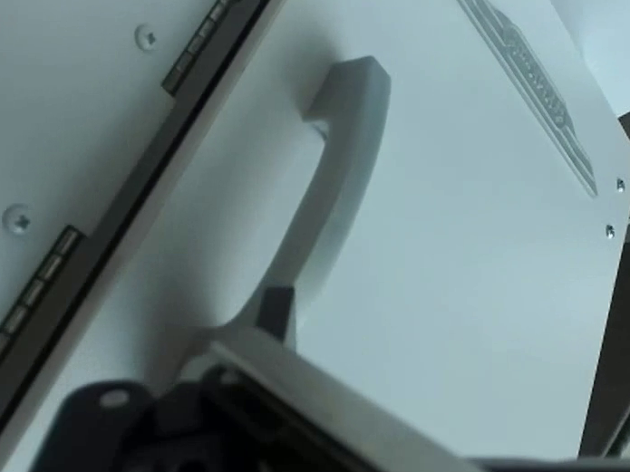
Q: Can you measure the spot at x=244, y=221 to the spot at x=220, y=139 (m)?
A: 0.025
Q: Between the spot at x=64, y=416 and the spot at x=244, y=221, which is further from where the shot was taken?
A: spot at x=244, y=221
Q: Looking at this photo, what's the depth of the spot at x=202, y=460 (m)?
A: 0.109
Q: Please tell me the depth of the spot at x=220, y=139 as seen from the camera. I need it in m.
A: 0.199
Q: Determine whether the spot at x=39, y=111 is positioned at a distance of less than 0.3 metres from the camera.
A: yes
